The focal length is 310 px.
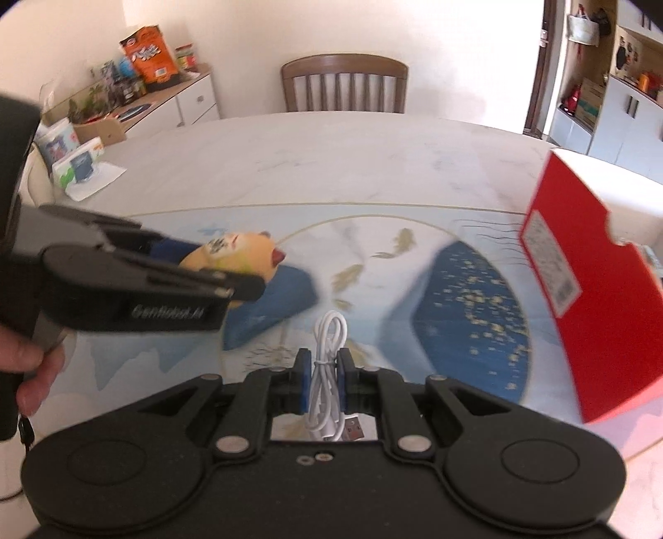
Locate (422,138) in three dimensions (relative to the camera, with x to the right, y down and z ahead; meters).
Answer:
(0.155, -0.231, 0.435)

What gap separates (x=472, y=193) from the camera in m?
0.337

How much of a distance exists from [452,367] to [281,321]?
13.3cm

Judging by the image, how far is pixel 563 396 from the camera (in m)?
0.173

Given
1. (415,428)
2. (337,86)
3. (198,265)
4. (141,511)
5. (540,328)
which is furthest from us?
(337,86)

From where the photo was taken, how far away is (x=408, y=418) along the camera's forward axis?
2.63 inches

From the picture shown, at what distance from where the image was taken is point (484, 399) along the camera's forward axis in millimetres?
74

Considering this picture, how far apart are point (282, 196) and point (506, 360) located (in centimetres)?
28.3

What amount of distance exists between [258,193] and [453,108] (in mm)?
1077

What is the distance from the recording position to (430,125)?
47.3 cm

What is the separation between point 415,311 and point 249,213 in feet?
0.670

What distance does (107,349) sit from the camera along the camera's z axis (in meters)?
0.221

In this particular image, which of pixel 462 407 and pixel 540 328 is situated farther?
pixel 540 328

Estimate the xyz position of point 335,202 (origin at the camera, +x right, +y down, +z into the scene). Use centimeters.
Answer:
(1.2, -8.9, 33.0)

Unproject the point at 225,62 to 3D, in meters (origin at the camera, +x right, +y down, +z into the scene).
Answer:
(-0.388, -0.857, 0.925)

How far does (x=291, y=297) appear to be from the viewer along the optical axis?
25.0cm

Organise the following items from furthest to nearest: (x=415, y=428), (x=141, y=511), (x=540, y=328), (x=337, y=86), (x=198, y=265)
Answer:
(x=337, y=86)
(x=540, y=328)
(x=198, y=265)
(x=415, y=428)
(x=141, y=511)

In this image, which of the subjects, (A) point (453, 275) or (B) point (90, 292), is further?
(A) point (453, 275)

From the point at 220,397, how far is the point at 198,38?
4.299ft

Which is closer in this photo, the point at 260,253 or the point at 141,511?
the point at 141,511

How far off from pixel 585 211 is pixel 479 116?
1153mm

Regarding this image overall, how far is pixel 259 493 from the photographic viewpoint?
1.69 inches

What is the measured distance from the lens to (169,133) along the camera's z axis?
0.536 metres
